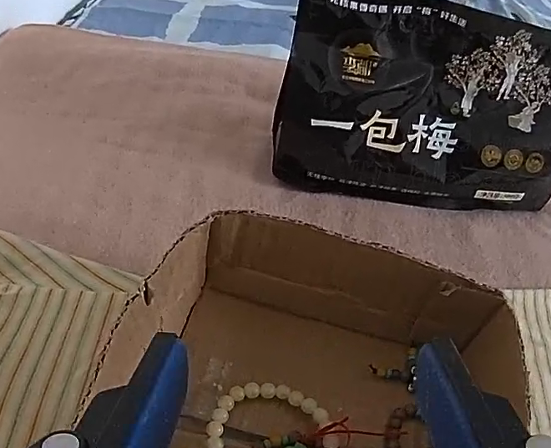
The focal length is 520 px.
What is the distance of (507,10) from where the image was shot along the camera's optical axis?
871mm

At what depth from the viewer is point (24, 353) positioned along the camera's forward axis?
24.3 cm

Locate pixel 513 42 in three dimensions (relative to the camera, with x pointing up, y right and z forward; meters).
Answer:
(0.130, 0.168, 0.324)

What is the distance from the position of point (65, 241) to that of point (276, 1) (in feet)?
1.653

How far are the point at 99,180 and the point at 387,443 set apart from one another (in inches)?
10.07

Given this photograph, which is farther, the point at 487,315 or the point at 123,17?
the point at 123,17

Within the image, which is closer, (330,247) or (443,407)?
(443,407)

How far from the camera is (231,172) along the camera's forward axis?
379 mm

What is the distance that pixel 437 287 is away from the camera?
0.254 meters

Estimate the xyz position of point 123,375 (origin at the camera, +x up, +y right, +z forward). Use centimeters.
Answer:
(-6.3, -6.4, 20.3)

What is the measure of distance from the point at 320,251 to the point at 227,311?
6.3 cm

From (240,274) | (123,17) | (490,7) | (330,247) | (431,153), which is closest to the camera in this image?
(330,247)

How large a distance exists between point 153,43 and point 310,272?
346 millimetres

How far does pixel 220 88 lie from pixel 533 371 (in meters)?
0.346

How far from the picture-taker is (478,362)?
10.01 inches

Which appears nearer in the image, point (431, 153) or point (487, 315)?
point (487, 315)

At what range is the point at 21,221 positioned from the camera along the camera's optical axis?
0.311m

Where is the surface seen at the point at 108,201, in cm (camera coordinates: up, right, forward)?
(1.5, -11.3, 33.8)

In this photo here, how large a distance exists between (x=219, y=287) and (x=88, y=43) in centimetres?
32.2

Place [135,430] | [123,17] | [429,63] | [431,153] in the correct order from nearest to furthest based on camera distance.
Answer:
[135,430], [429,63], [431,153], [123,17]

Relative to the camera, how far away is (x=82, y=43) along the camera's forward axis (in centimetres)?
46.9

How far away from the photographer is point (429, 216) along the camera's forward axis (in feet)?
1.246

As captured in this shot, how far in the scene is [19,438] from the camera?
211 mm
